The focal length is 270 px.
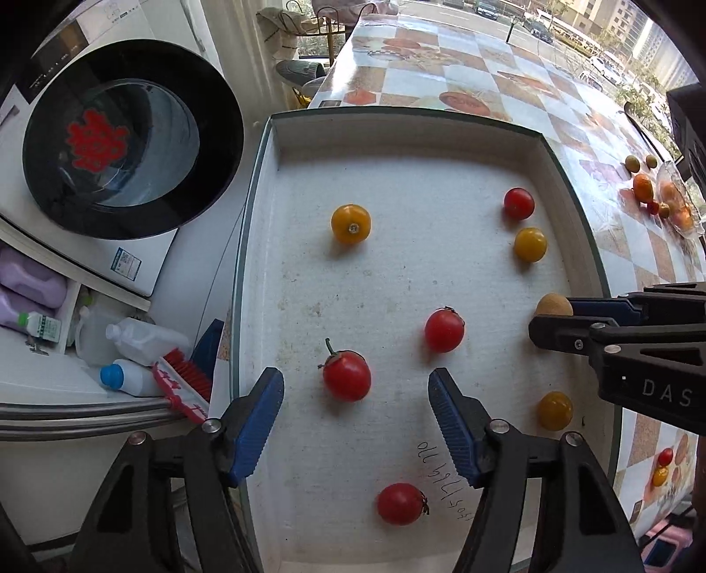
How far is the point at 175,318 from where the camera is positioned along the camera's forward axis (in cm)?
71.3

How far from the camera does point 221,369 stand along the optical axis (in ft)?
0.465

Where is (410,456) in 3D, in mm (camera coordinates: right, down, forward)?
(28, 80, 122)

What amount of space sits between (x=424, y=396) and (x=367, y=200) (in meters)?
0.120

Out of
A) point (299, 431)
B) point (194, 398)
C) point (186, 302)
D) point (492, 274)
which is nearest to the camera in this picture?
point (299, 431)

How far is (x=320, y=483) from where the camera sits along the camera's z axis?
0.119 m

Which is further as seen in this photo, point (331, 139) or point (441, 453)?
point (331, 139)

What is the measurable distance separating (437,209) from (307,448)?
0.520ft

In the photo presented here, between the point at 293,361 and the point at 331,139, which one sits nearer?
the point at 293,361

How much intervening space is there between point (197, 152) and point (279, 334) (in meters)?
0.474

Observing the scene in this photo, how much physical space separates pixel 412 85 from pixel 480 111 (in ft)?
0.243

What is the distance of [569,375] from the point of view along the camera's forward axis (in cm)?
13.2

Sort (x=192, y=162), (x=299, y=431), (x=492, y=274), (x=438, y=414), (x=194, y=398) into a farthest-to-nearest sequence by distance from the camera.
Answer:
(x=194, y=398) > (x=192, y=162) > (x=492, y=274) > (x=299, y=431) > (x=438, y=414)

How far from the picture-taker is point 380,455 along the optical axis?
0.123 metres

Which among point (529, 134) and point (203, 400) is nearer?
point (529, 134)

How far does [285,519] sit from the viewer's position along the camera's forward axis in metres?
0.112

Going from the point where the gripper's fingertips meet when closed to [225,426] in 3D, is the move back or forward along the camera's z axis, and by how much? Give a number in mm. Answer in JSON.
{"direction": "back", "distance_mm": 57}

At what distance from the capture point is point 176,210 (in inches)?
19.90

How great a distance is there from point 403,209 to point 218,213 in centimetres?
85.6

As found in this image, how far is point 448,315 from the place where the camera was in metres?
0.124

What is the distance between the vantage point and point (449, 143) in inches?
6.74

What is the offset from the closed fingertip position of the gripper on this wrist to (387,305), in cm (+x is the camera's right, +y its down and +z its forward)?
(1.7, -3.3, 1.4)

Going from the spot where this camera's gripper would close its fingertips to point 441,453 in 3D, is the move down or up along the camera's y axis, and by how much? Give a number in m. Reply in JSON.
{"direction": "down", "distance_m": 0.045}

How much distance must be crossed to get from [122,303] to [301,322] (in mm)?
846

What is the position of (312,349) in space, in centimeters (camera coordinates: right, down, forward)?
(-2.2, 2.5, 13.9)

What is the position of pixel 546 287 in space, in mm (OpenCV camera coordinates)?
(125, -9, 148)

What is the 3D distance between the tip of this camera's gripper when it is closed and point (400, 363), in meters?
0.024
